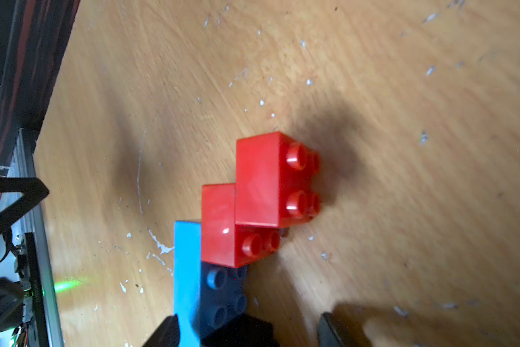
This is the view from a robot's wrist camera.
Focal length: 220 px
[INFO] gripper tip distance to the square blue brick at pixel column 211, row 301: 0.7 inches
